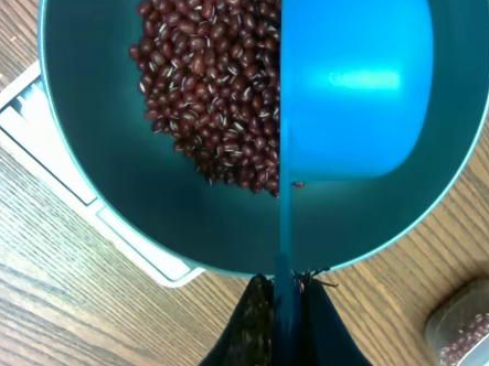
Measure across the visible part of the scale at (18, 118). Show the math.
Real size ≈ 14.7 cm
Edges: (6, 87), (164, 286)
Size in the image = √((164 - 6)² + (286 - 87)²) = 254 px
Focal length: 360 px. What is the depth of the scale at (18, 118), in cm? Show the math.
Depth = focal length × real size / size in the image = 360 × 14.7 / 254 = 20.8 cm
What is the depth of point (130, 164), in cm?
15.1
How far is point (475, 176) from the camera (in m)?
0.279
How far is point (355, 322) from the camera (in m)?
0.293
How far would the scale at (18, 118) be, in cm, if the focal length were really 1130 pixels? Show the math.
Depth = focal length × real size / size in the image = 1130 × 14.7 / 254 = 65.4 cm
